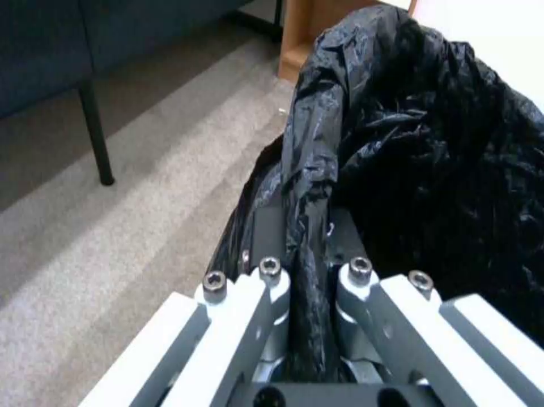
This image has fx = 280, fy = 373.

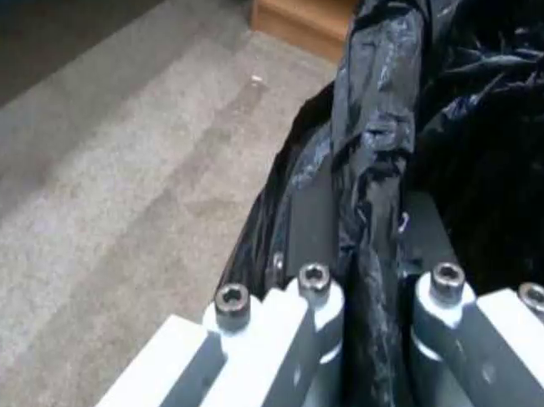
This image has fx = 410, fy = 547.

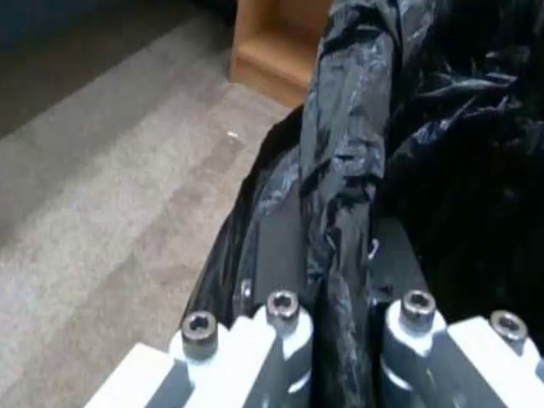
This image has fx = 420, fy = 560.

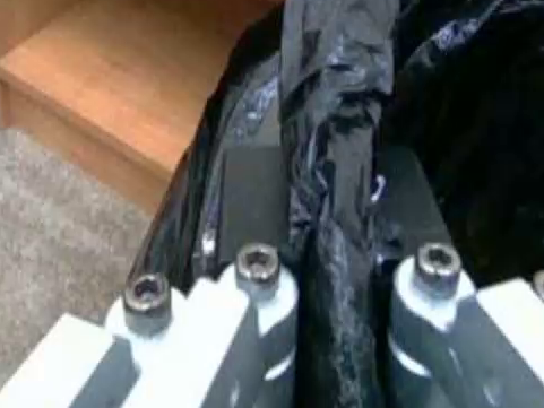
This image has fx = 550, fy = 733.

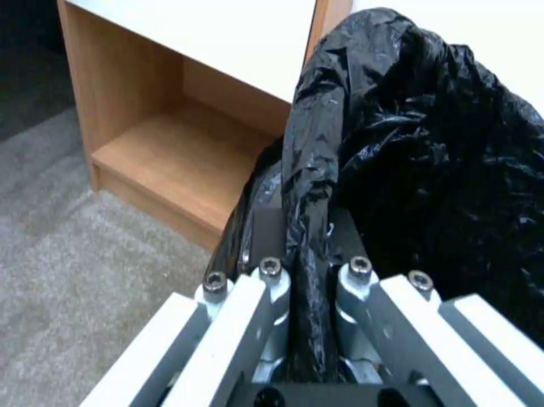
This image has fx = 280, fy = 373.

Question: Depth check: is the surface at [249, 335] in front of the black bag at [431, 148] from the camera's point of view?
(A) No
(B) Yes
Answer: B

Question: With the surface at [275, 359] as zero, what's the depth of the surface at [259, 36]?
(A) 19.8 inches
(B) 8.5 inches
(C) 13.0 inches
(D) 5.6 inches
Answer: B

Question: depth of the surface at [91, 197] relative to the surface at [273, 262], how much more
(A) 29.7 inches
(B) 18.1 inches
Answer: B

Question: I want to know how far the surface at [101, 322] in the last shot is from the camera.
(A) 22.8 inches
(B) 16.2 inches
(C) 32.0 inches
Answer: B

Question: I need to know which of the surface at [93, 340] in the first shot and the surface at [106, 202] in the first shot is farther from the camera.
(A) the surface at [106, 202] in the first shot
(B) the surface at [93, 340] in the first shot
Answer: A

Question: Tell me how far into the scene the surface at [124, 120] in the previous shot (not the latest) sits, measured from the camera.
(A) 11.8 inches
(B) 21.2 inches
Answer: B

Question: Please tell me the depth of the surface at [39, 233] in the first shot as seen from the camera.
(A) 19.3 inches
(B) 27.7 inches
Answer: A

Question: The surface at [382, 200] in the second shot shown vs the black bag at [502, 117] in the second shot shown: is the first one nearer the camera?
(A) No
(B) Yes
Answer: B

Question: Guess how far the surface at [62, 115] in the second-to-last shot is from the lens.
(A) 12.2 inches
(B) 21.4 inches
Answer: B

